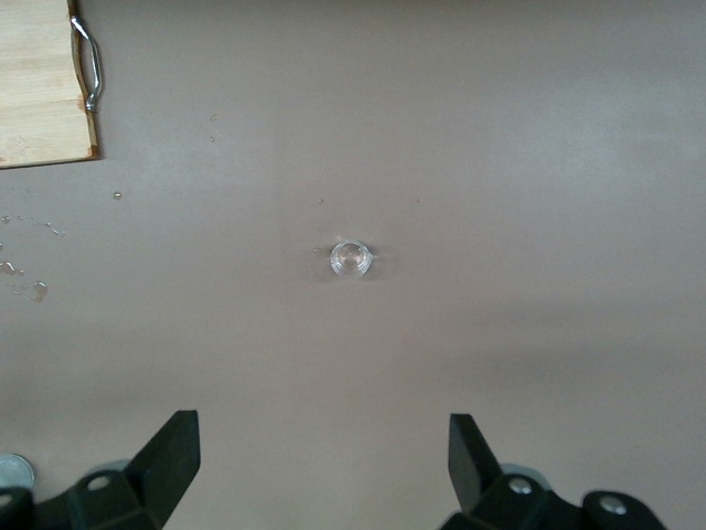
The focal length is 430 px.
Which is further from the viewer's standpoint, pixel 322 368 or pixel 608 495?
pixel 322 368

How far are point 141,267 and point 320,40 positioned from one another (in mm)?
392

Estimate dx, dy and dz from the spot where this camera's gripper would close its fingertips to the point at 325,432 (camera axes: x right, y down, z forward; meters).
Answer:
(-0.033, 0.182, 0.460)

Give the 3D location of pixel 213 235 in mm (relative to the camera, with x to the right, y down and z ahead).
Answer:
(-196, -43, 587)

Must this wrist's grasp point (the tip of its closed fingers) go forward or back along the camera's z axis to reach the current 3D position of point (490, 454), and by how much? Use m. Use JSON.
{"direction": "back", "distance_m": 0.033}

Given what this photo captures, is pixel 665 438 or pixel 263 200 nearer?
pixel 263 200

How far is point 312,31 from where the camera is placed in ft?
1.811

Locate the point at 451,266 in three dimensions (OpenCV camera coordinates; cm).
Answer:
(13.3, 0.0, 59.0)

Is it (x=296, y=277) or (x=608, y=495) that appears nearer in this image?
(x=608, y=495)

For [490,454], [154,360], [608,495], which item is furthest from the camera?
[154,360]

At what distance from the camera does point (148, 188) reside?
0.579 metres

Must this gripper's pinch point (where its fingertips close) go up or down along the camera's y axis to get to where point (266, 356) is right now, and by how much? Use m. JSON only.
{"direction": "down", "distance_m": 0.068}

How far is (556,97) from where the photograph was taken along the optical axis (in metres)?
0.561

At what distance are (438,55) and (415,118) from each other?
0.085 metres

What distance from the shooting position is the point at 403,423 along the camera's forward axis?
62.1 centimetres

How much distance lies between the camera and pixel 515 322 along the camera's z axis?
60.0cm

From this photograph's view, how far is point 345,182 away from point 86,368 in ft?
1.506

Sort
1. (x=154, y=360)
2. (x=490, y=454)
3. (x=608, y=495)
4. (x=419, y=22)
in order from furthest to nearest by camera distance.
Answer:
(x=154, y=360), (x=419, y=22), (x=490, y=454), (x=608, y=495)

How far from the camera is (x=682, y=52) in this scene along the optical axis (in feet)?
1.813

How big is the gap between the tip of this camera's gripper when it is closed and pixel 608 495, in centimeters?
9.6

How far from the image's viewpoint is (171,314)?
60.2 cm

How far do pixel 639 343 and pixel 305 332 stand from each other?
1.563 ft

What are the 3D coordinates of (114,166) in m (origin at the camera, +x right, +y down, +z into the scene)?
(-0.328, -0.137, 0.576)

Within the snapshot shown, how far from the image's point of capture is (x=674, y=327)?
23.64 inches

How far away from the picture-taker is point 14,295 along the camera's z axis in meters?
0.599

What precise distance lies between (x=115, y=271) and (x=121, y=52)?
11.50 inches

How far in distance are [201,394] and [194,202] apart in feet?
0.904
